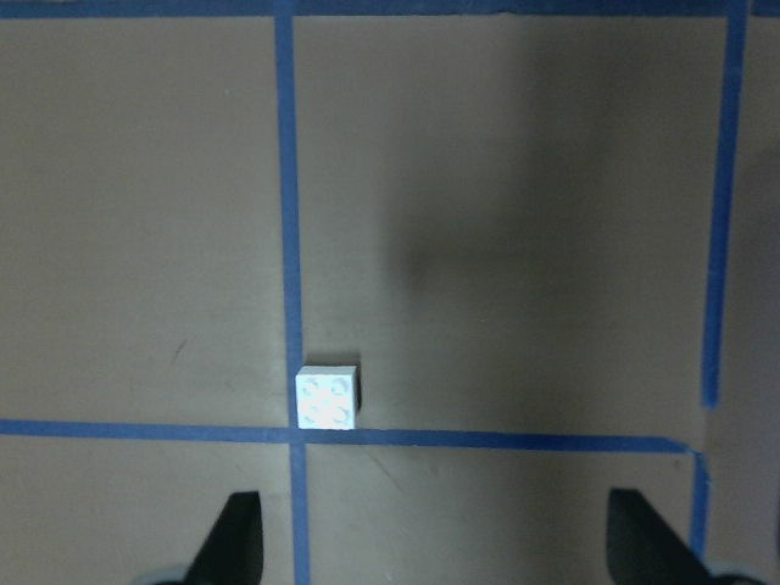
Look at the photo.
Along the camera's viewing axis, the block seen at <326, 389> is 13 in out.
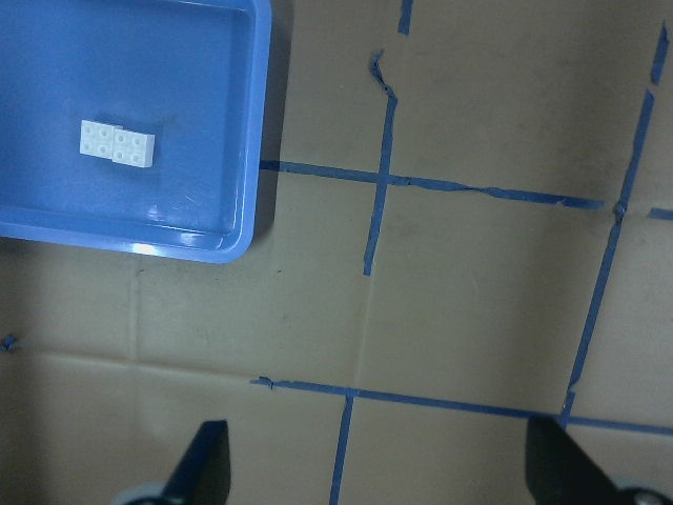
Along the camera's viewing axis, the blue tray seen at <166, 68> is 19 in out.
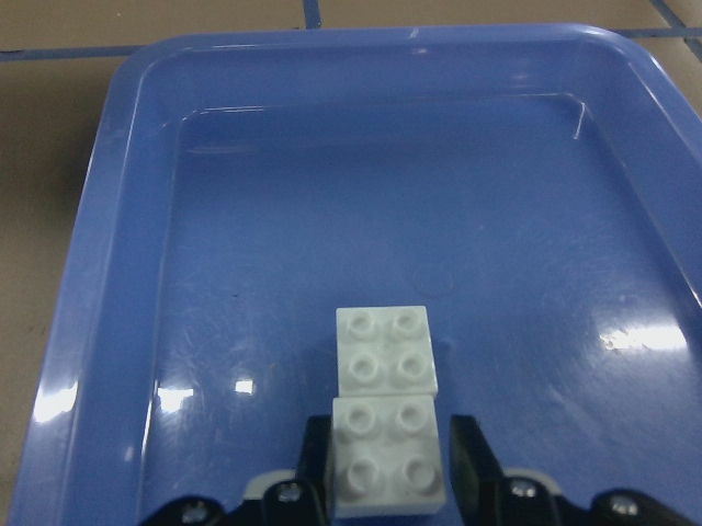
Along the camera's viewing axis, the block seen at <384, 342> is 7 in out.
